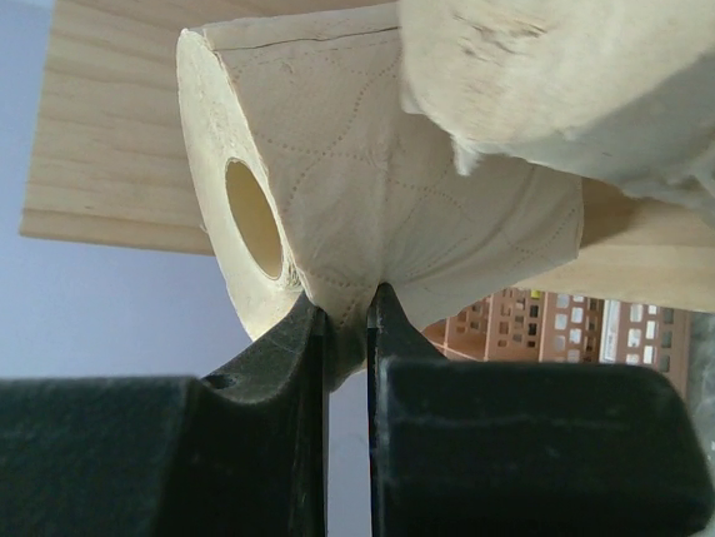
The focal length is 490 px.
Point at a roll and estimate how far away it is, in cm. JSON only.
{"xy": [333, 193], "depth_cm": 12.5}
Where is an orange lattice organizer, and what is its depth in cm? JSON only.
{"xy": [515, 324], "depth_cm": 55.4}
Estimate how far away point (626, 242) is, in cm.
17.0
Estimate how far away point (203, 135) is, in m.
0.166
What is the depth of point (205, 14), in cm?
22.3
